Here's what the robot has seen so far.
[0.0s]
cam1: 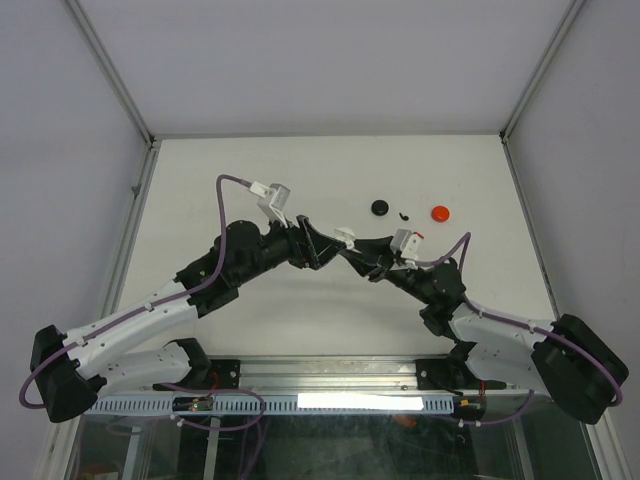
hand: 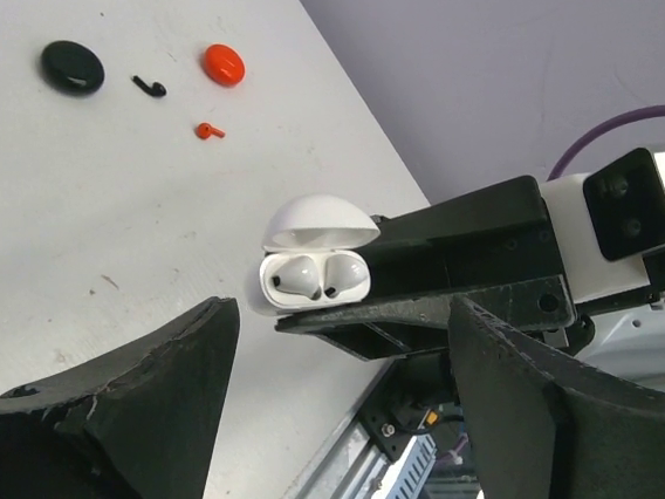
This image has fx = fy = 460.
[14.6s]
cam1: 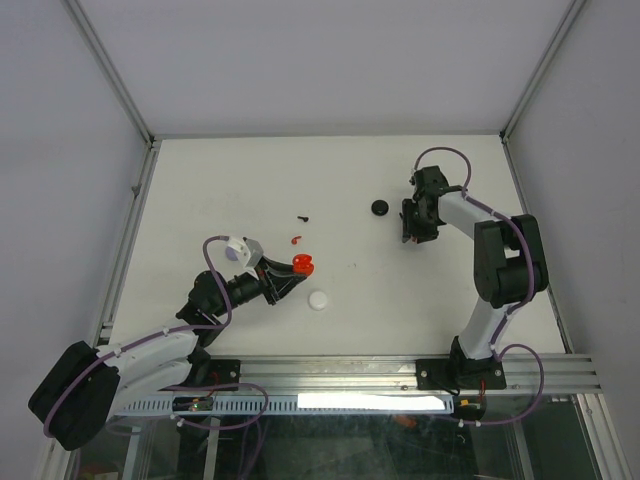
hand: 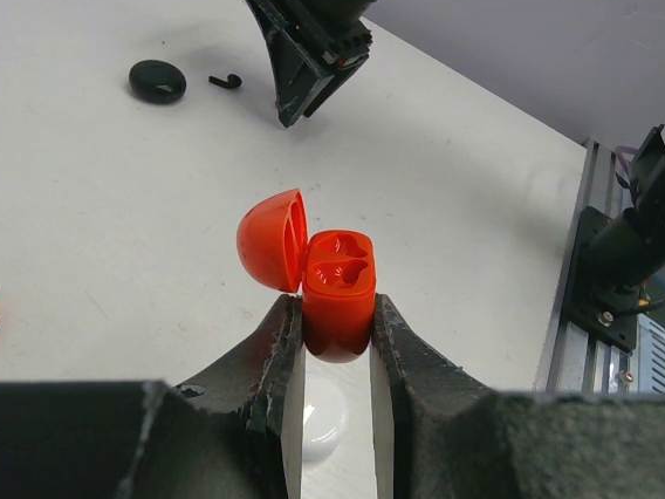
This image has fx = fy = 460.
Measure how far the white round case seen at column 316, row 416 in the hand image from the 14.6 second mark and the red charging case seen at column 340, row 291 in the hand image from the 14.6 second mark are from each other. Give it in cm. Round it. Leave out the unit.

16

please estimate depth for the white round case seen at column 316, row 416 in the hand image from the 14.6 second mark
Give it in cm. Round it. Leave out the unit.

26

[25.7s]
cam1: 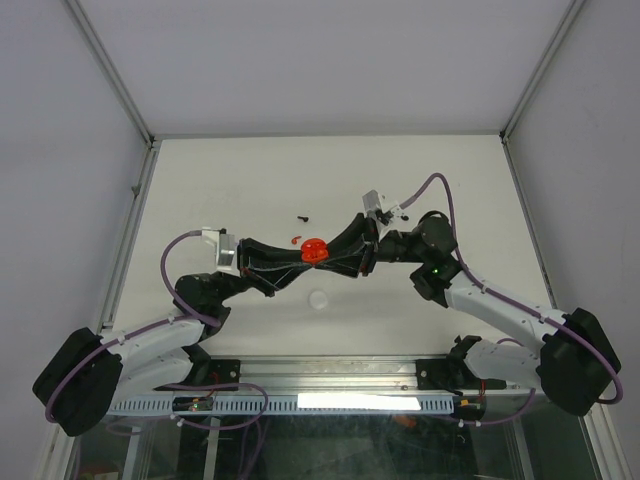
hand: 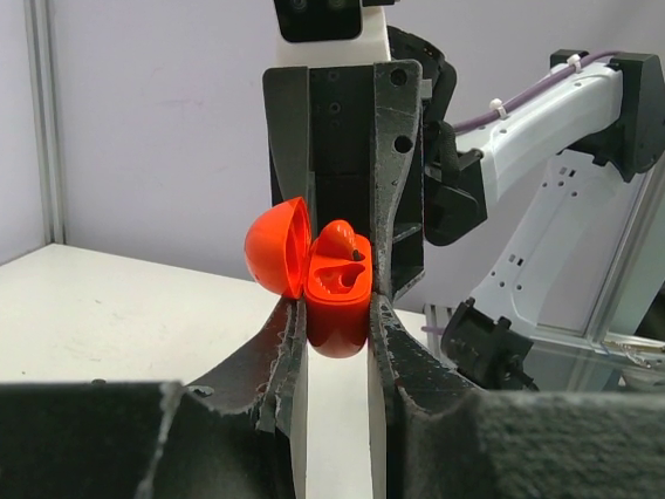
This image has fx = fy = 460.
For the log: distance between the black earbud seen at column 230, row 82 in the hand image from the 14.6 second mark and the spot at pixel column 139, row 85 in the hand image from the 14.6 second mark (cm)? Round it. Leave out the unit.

9

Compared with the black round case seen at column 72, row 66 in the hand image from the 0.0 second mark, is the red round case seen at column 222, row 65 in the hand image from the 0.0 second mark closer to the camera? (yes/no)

No.

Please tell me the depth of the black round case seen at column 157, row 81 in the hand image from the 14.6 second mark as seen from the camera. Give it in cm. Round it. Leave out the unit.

41

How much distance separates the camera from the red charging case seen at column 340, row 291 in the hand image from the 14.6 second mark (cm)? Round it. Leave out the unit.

12

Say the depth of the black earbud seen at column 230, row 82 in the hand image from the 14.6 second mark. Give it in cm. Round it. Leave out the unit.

47

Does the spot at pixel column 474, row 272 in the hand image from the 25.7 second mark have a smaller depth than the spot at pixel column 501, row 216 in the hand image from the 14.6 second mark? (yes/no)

No.

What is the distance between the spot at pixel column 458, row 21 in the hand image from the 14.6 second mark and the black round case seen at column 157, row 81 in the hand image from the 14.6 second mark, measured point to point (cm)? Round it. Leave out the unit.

48

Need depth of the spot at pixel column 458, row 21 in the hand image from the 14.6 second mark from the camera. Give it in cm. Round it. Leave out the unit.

68

